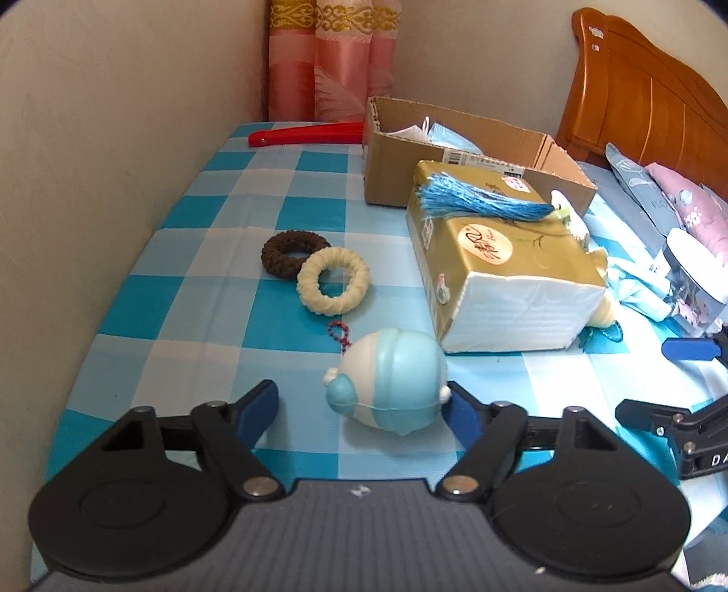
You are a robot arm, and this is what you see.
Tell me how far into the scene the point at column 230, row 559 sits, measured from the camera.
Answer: about 0.037 m
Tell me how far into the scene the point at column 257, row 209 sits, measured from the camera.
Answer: about 0.276 m
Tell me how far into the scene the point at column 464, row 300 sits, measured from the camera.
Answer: about 0.157 m
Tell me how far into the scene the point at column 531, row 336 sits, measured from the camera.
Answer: about 0.181 m
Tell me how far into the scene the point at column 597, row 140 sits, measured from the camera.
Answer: about 0.857 m
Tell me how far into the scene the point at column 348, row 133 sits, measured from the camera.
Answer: about 0.394 m
